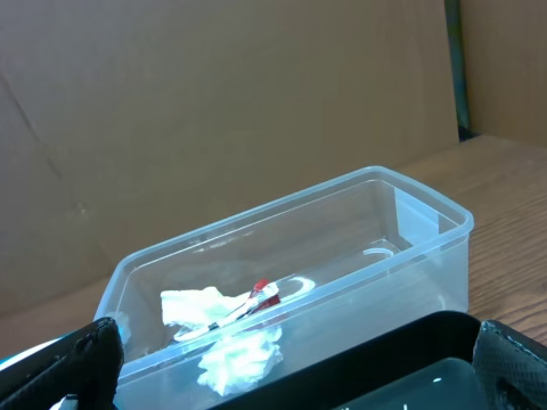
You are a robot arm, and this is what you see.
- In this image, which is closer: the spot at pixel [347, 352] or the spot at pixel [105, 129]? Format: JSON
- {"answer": "spot at pixel [347, 352]"}
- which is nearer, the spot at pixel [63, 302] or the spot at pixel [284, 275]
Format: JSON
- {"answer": "spot at pixel [284, 275]"}
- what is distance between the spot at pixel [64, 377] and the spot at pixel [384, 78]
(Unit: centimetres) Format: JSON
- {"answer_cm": 63.6}
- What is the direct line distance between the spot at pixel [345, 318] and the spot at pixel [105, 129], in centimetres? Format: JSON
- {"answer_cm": 44.6}
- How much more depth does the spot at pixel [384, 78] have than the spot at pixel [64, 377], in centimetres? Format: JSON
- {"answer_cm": 53.7}
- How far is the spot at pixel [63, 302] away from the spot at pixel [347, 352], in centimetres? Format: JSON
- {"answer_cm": 50.5}
